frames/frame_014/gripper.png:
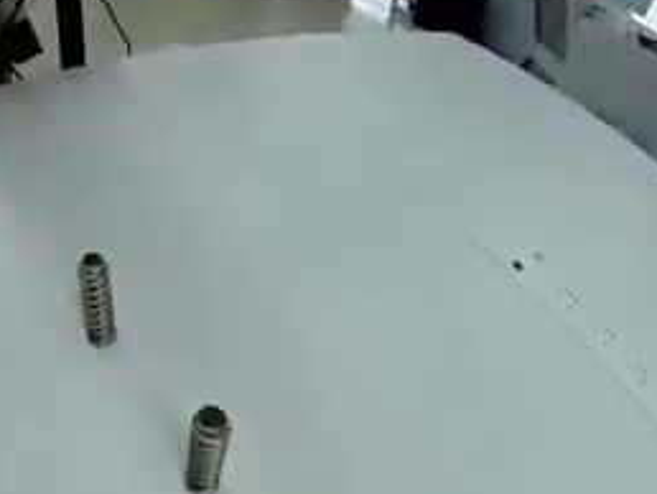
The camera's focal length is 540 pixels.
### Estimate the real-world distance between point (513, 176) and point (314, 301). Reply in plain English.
The distance of point (513, 176) from point (314, 301) is about 333mm.

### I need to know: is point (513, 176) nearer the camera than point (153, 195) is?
no

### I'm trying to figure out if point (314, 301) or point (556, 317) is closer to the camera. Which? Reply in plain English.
Between point (314, 301) and point (556, 317), the one that comes first in depth is point (314, 301).

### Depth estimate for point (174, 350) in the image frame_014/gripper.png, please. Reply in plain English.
Looking through the camera, point (174, 350) in the image frame_014/gripper.png is about 285mm away.

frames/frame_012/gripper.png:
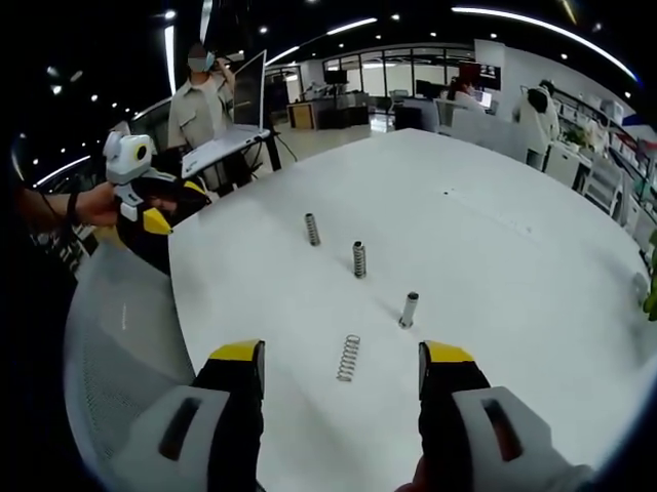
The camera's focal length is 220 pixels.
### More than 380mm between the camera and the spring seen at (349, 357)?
no

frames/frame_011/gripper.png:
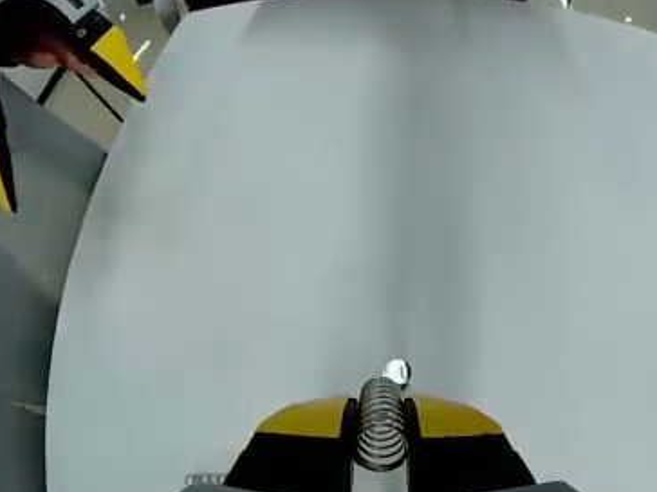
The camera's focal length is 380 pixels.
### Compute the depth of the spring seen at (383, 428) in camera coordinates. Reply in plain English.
The spring seen at (383, 428) lies at roughly 106mm from the camera.

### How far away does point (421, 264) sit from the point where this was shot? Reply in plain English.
From the lens, point (421, 264) is about 238mm away.

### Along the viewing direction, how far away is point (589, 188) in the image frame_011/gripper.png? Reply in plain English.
The camera is separated from point (589, 188) in the image frame_011/gripper.png by 241mm.

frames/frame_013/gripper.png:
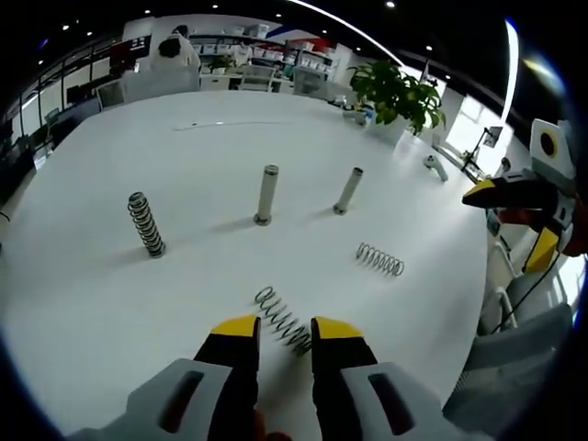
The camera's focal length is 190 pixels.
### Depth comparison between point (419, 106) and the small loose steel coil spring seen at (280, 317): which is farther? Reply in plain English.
Of point (419, 106) and the small loose steel coil spring seen at (280, 317), the more remote from the camera is point (419, 106).

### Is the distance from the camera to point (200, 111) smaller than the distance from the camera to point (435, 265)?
no

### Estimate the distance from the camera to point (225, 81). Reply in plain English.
In this image, the depth of point (225, 81) is roughly 1995mm.

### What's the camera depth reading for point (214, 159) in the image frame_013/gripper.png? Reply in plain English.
The camera is separated from point (214, 159) in the image frame_013/gripper.png by 255mm.

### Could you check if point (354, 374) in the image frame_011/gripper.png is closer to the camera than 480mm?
yes

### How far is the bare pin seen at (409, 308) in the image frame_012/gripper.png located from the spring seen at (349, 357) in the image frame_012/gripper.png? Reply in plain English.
From the bare pin seen at (409, 308) in the image frame_012/gripper.png to the spring seen at (349, 357) in the image frame_012/gripper.png it is 85mm.

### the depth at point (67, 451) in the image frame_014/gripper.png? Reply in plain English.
From the lens, point (67, 451) in the image frame_014/gripper.png is about 220mm away.

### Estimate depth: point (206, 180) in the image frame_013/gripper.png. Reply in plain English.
Seen from the camera, point (206, 180) in the image frame_013/gripper.png lies at a depth of 216mm.

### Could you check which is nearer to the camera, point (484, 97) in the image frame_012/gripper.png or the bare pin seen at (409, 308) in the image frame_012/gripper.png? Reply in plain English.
Comparing point (484, 97) in the image frame_012/gripper.png with the bare pin seen at (409, 308) in the image frame_012/gripper.png, the nearer to the camera is the bare pin seen at (409, 308) in the image frame_012/gripper.png.

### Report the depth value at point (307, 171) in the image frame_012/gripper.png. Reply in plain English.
Point (307, 171) in the image frame_012/gripper.png appears at a camera distance of 630mm.

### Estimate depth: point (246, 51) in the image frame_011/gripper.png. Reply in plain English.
The camera depth at point (246, 51) in the image frame_011/gripper.png is 350mm.

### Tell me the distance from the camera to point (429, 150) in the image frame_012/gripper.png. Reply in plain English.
From the lens, point (429, 150) in the image frame_012/gripper.png is about 697mm away.

